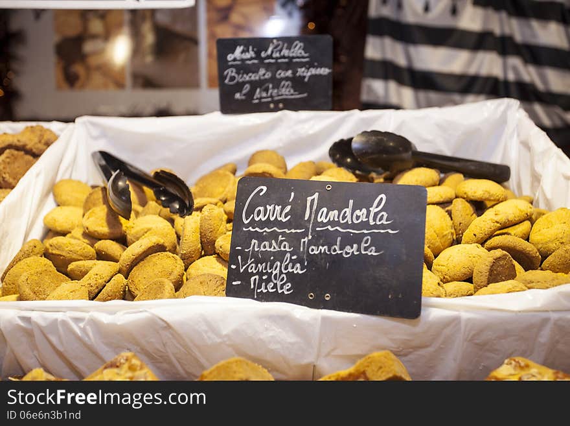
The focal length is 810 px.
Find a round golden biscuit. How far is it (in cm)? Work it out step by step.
Position in the image: (497, 220)
Edges: (461, 238), (528, 203)
Size in pixels = sqrt((528 - 461)^2 + (238 - 203)^2) = 76 px
Actual size ≈ 6.7 cm
Distance = focal length * actual size / size in pixels = 810 * 6.7 / 76 = 71.4 cm
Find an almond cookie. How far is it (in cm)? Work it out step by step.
Position in the image: (373, 369)
Edges: (319, 379), (403, 366)
Size in pixels = sqrt((403 - 319)^2 + (379 - 366)^2) = 85 px
Actual size ≈ 6.0 cm
Distance = focal length * actual size / size in pixels = 810 * 6.0 / 85 = 57.2 cm
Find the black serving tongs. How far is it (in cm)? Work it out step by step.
Position in the image: (405, 157)
Edges: (331, 147), (510, 172)
Size in pixels = sqrt((510 - 331)^2 + (172 - 147)^2) = 181 px
Actual size ≈ 18.2 cm
Distance = focal length * actual size / size in pixels = 810 * 18.2 / 181 = 81.4 cm
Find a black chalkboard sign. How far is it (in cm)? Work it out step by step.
Position in the image: (329, 245)
Edges: (232, 235), (422, 255)
Size in pixels = sqrt((422 - 232)^2 + (255 - 235)^2) = 191 px
Actual size ≈ 14.9 cm
Distance = focal length * actual size / size in pixels = 810 * 14.9 / 191 = 63.2 cm
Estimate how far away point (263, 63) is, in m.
0.916
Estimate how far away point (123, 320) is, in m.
0.611
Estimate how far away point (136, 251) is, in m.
0.686
